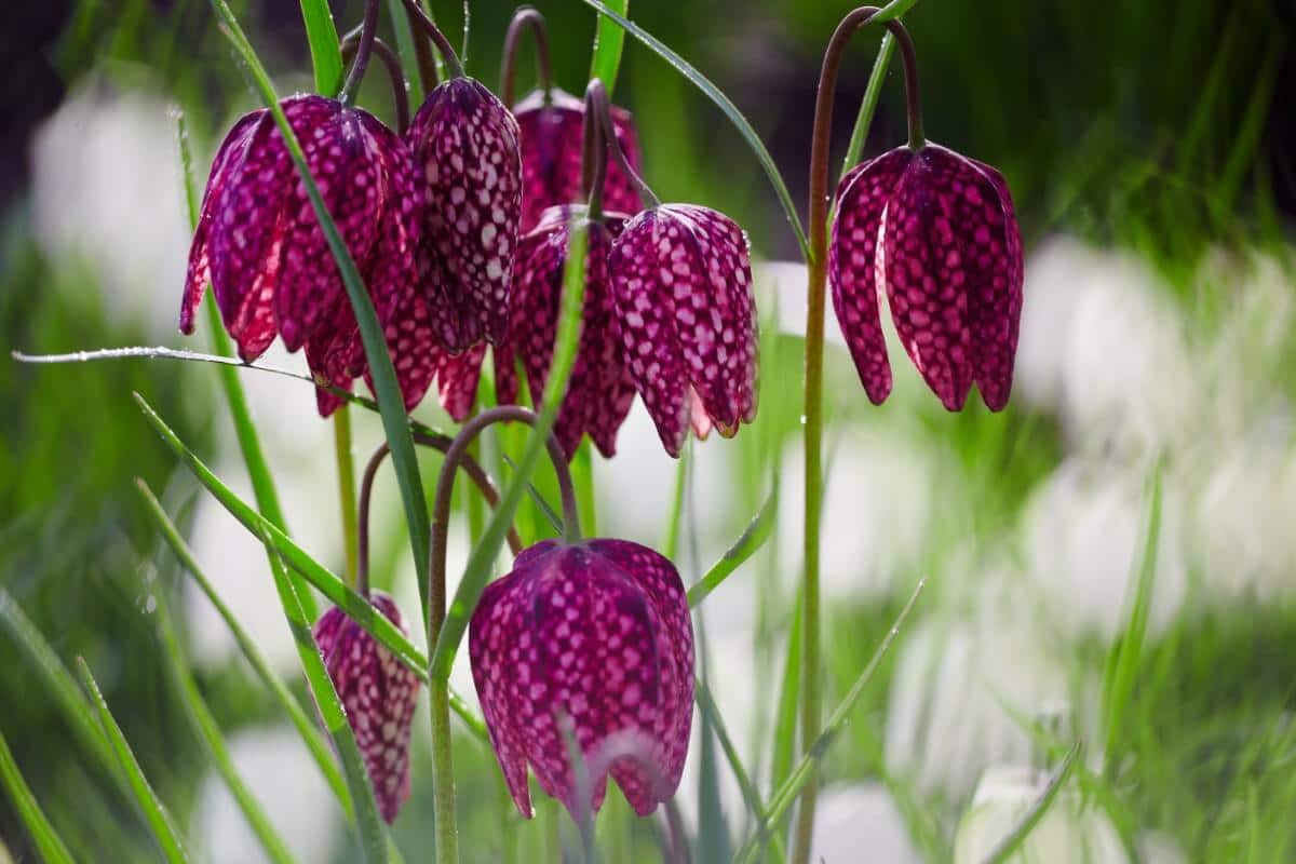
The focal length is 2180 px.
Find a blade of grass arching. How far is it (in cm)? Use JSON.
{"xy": [232, 377], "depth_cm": 36.4}
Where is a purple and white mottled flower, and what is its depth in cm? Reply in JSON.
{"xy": [292, 241], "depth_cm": 32.3}
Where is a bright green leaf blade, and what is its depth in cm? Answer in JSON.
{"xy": [524, 463], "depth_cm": 28.8}
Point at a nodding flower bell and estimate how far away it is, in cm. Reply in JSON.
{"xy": [929, 264], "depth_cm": 35.4}
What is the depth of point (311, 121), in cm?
32.9
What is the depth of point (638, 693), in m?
0.323
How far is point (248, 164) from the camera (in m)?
0.323
